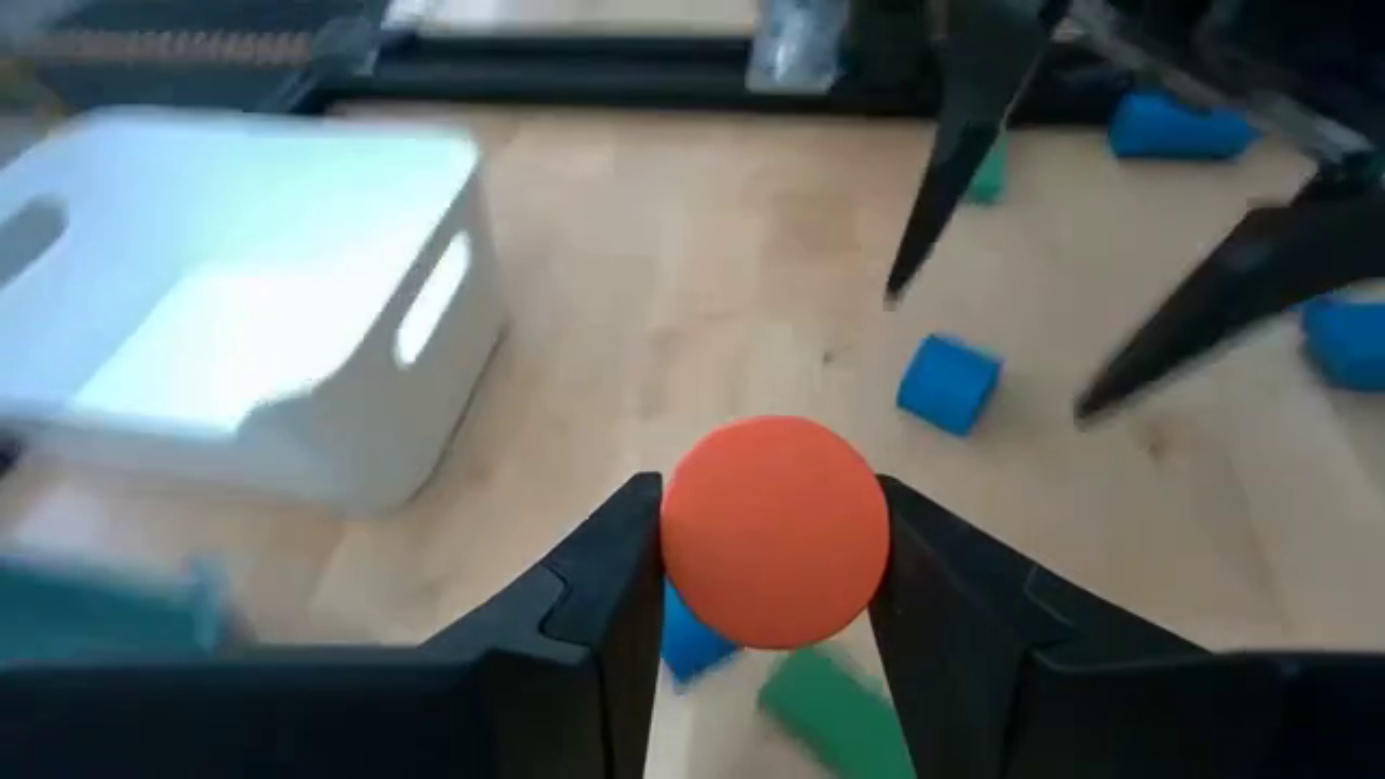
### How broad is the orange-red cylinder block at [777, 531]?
2.9 centimetres.

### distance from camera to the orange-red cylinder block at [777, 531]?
8.8 centimetres.

